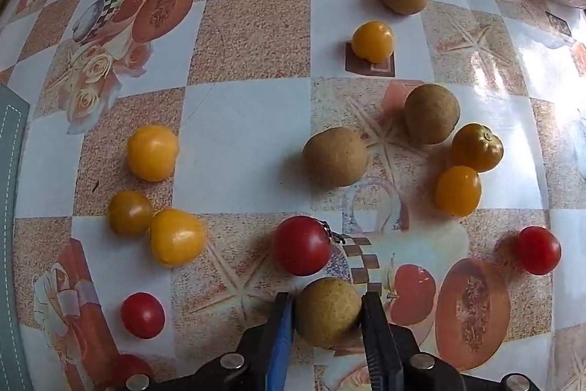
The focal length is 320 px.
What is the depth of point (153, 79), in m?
0.140
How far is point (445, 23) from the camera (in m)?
0.153
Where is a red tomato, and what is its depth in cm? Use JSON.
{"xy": [539, 248], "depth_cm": 12.0}
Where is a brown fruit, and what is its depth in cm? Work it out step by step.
Position in the image: (334, 155)
Edge pixels: (306, 168), (366, 147)
Span in the image = √((366 - 306)² + (168 - 147)²) = 64 px
Real span ≈ 2.5 cm
Depth = focal length · real span / span in the image = 320 · 2.5 / 64 = 12.5 cm
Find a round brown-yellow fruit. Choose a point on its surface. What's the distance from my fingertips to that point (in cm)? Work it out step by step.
Where the fingertips would meet: at (327, 302), depth ≈ 13.1 cm
Round brown-yellow fruit: at (329, 305), depth ≈ 10.9 cm
Ahead = object depth - fingertip depth = 10.9 - 13.1 = -2.2 cm
Right of the fingertips ≈ 0.1 cm
Down from the fingertips ≈ -0.4 cm
Total distance = √(ahead² + right² + down²) = √((-2.2)² + 0.1² + (-0.4)²) = 2.2 cm
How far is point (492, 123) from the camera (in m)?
0.145
